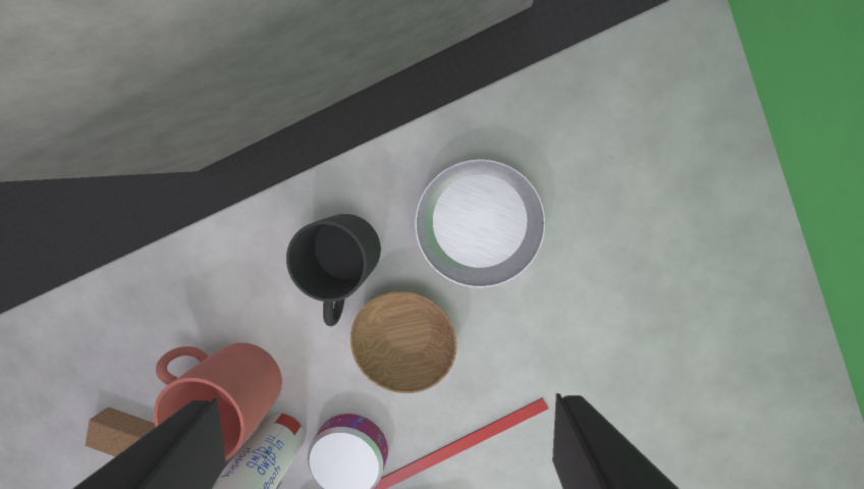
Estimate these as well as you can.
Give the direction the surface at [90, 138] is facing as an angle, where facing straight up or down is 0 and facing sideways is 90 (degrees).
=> 90
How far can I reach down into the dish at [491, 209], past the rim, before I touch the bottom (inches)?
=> 1
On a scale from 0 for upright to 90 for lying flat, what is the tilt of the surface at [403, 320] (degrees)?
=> 90
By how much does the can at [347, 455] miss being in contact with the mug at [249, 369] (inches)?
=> 2
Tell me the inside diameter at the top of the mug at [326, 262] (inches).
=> 3
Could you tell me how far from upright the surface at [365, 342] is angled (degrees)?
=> 40
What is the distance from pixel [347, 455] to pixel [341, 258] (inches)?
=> 8
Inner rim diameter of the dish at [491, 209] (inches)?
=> 5
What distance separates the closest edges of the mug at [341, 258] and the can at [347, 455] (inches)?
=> 5
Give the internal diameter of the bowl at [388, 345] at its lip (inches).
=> 4
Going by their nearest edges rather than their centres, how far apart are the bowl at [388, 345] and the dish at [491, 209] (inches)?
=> 1
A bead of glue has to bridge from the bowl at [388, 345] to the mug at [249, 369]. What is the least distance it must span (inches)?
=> 4
